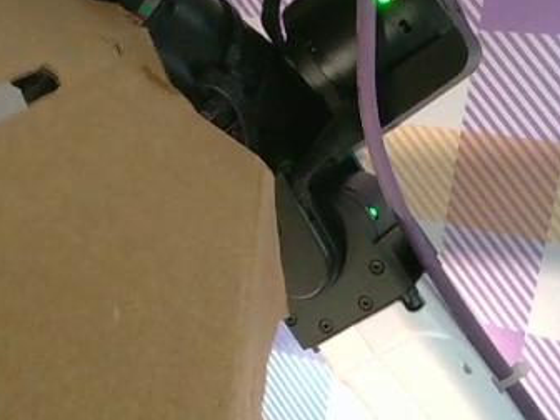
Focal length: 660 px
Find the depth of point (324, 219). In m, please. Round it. 0.28 m
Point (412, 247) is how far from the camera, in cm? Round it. 30 cm
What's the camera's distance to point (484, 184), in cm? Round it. 61 cm
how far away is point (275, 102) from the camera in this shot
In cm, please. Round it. 29 cm
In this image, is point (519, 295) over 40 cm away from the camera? Yes
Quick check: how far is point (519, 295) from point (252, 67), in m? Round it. 0.43 m
